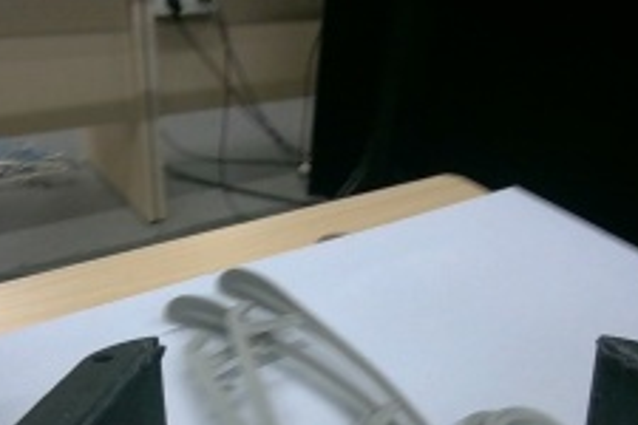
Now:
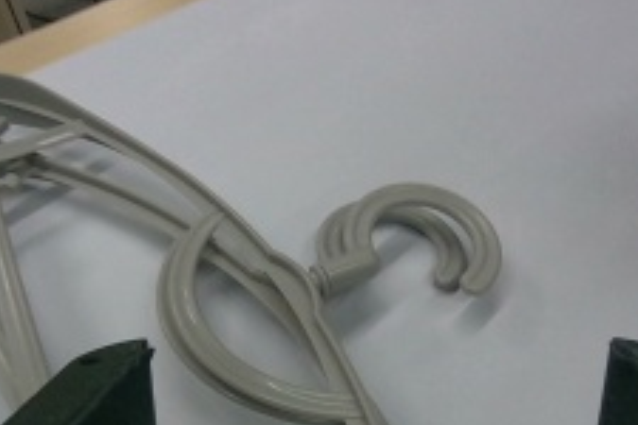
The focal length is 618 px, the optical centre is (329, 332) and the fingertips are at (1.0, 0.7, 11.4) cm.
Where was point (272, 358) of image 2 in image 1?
out of view
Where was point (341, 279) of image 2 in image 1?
out of view
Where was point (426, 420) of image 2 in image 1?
out of view
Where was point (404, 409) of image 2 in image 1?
out of view
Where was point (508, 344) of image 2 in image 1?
out of view
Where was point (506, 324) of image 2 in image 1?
out of view
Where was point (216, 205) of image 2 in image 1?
[395, 396]
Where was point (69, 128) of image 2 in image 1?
[291, 318]
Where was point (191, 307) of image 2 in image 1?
out of view
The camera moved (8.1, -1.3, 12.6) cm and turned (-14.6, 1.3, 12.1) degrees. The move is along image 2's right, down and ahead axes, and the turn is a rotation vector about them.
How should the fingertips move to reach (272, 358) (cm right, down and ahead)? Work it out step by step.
Same point in image 1: out of view, so can't triangulate
Depth by eye ~ 24.8 cm
Right of the camera = (x - centre x) * depth / focal length = (272 - 329) * 24.8 / 618 = -2.3 cm
Down from the camera = (y - centre y) * depth / focal length = (358 - 332) * 24.8 / 618 = 1.0 cm
Offset = (right, down, depth) - fingertips = (-2.3, 1.0, 24.8) - (1.0, 0.7, 11.4) = (-3.3, 0.3, 13.4) cm
Between the fingers? no
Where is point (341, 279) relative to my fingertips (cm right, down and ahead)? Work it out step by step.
Same point in image 1: out of view, so can't triangulate
Depth by eye ~ 24.8 cm
Right of the camera = (x - centre x) * depth / focal length = (341 - 329) * 24.8 / 618 = 0.5 cm
Down from the camera = (y - centre y) * depth / focal length = (279 - 332) * 24.8 / 618 = -2.1 cm
Offset = (right, down, depth) - fingertips = (0.5, -2.1, 24.8) - (1.0, 0.7, 11.4) = (-0.5, -2.8, 13.4) cm
Between the fingers? no
